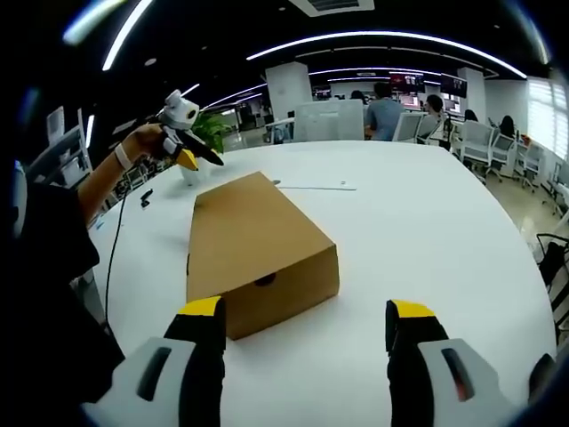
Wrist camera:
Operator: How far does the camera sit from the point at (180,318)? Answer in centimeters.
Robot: 7.4 centimeters.
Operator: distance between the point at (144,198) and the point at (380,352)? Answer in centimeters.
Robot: 119.5 centimeters.
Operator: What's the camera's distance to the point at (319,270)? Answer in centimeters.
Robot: 18.6 centimeters.
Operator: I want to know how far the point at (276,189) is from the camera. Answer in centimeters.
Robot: 30.7 centimeters.
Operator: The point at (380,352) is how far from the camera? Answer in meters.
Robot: 0.153 meters.
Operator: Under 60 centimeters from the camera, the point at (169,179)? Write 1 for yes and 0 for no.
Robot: 0
